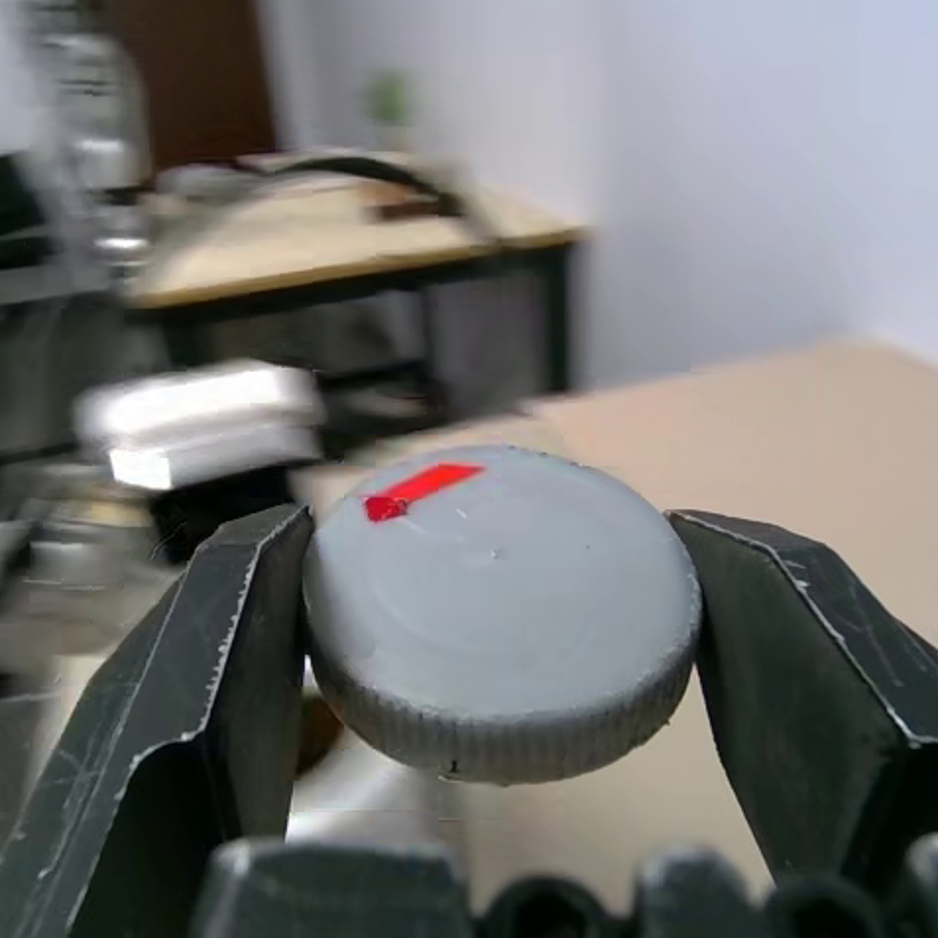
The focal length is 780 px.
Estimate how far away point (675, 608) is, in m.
0.09
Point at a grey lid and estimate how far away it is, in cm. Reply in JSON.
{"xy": [498, 606], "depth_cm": 8.6}
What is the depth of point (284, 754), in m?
0.08
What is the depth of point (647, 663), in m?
0.08
